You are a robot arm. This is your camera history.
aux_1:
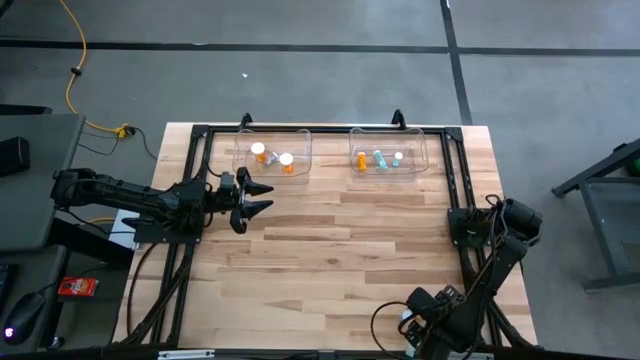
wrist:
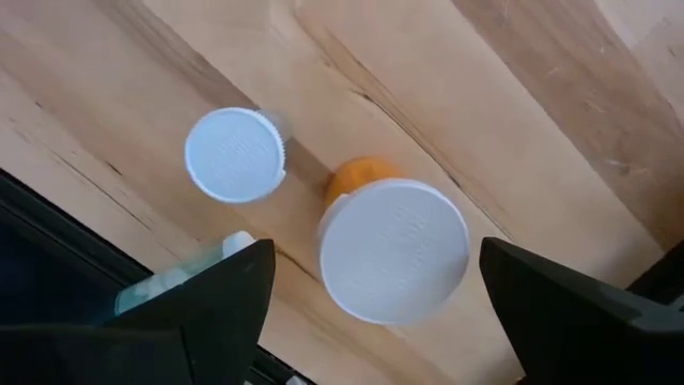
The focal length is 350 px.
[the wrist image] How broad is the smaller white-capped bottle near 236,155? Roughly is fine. 3 cm
